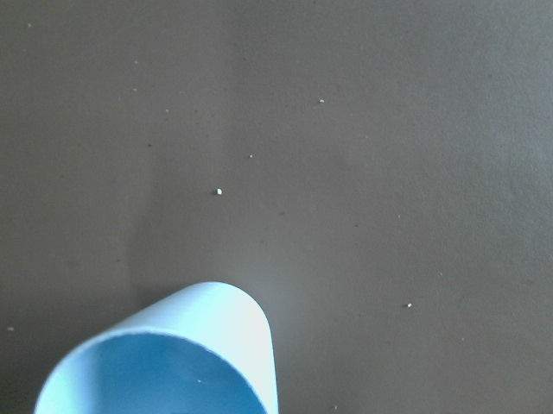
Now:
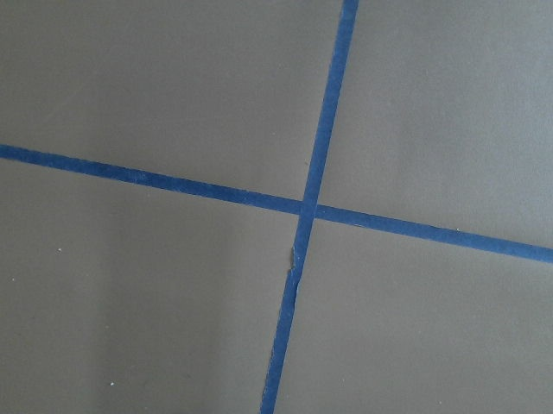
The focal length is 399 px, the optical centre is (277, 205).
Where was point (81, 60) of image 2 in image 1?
out of view
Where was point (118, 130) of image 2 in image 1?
out of view
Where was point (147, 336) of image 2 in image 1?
[469, 224]
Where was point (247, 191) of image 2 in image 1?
out of view
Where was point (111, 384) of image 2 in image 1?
[411, 306]
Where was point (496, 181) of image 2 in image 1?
out of view
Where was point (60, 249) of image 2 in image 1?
[326, 95]
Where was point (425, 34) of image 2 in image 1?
out of view
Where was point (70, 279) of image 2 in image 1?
[344, 141]
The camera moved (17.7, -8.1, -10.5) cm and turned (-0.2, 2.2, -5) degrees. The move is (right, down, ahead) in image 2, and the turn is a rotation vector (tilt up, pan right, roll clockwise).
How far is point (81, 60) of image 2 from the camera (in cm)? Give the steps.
In image 1: out of view, so can't triangulate
Estimated depth ≈ 27.2 cm
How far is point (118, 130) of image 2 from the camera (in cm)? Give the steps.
In image 1: out of view, so can't triangulate
Estimated depth ≈ 27.7 cm
